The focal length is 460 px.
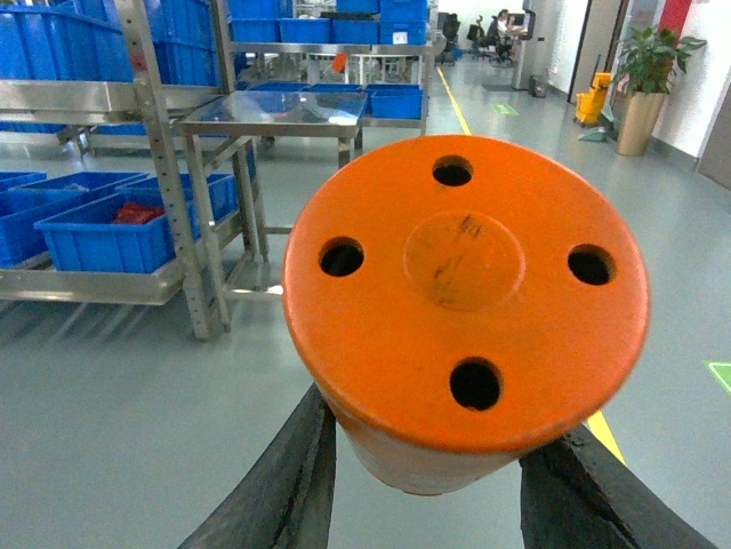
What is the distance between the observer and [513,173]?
0.224 feet

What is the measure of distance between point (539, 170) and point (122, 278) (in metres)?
1.555

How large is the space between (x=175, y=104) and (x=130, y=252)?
47.1 cm

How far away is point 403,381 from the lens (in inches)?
2.61

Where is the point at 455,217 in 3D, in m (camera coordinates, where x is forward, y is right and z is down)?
(0.068, 0.012, -0.010)

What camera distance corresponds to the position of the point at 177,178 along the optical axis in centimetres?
138.5

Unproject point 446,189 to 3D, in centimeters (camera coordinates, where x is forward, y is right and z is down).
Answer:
(6.9, 1.1, -1.4)

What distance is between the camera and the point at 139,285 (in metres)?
1.414

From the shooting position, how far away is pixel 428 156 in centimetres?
6.9

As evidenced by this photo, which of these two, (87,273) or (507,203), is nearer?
(507,203)

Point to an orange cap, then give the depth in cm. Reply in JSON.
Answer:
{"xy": [467, 300], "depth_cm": 6.8}

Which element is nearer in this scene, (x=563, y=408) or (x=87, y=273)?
(x=563, y=408)

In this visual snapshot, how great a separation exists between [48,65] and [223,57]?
0.770 metres

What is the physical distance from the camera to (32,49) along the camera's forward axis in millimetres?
1090

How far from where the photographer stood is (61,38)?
1.084m

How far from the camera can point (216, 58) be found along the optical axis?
1782 mm
